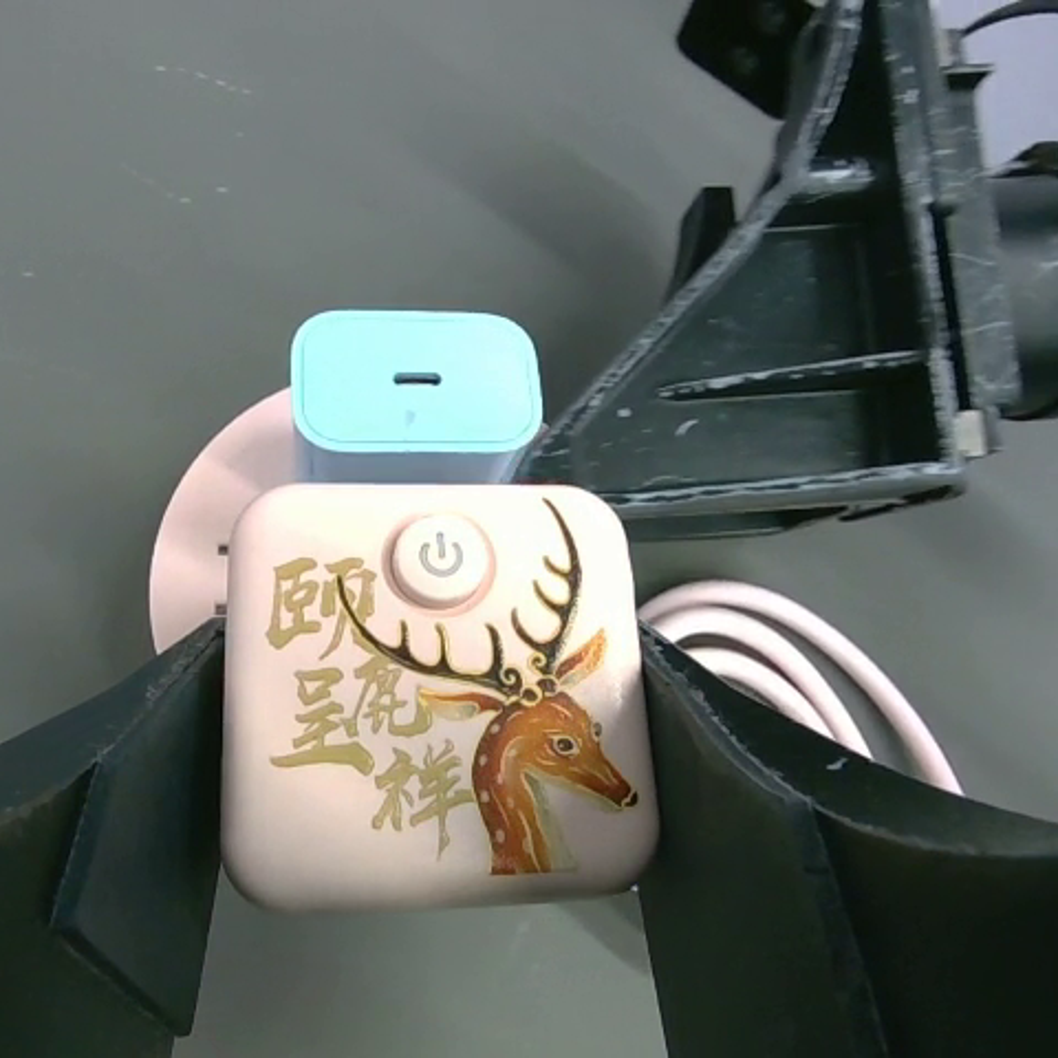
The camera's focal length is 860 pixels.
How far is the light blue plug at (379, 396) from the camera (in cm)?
13.8
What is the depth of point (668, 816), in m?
0.110
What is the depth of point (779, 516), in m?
0.220
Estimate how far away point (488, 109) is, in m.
0.303
